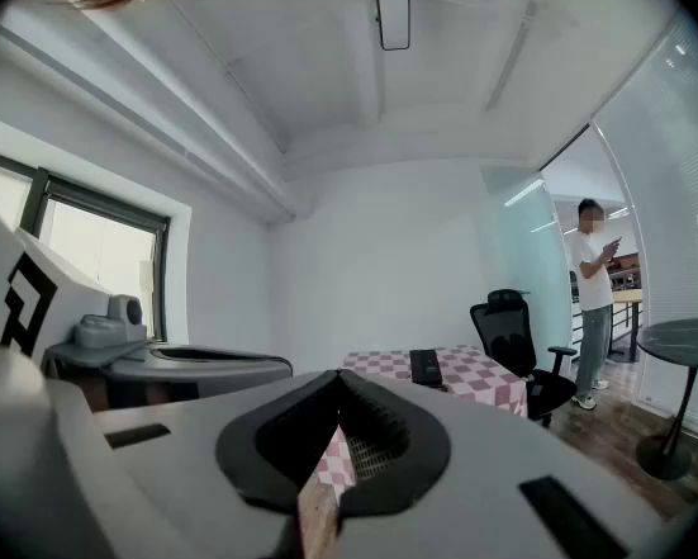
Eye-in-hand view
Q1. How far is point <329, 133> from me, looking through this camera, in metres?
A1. 2.105 metres

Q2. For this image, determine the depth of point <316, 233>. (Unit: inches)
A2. 76.6 inches

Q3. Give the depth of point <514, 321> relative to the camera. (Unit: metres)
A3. 1.247 metres

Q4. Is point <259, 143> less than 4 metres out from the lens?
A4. yep

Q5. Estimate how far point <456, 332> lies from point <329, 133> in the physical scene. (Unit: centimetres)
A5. 274.3 centimetres

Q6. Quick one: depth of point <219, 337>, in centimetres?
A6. 125.2 centimetres

